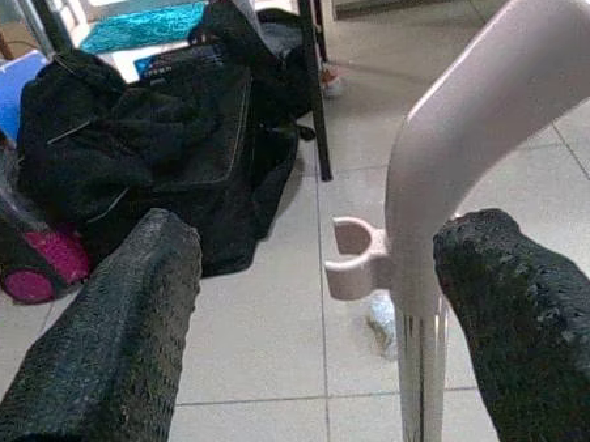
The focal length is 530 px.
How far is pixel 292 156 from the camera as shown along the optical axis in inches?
42.43

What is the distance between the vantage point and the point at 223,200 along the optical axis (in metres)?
0.912

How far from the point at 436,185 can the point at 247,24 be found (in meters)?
1.154

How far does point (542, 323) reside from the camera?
70mm

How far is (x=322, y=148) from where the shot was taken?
43.74 inches

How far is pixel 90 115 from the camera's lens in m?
0.903

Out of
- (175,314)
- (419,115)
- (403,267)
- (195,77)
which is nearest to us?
(175,314)

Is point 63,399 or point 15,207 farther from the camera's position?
point 15,207

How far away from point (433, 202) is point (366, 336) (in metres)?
0.807

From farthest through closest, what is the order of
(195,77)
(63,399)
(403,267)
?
(195,77), (403,267), (63,399)

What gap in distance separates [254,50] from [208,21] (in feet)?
0.465

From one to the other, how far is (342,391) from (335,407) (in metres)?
0.026

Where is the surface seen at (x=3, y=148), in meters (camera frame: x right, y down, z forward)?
(-0.541, -0.135, 0.962)

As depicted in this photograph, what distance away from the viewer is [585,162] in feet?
3.494

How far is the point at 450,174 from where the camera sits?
0.109 m

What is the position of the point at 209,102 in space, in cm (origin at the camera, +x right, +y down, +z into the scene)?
(-17.2, -24.0, 106.4)

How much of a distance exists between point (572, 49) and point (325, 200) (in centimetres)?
104.0

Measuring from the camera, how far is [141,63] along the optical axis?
1200 mm

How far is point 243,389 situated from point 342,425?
0.548ft

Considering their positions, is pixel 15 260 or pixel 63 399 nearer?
pixel 63 399

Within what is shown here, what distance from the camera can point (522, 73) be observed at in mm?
93

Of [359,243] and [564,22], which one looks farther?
[359,243]

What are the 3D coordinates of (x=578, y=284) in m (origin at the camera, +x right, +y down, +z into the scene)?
(0.038, 0.008, 0.073)
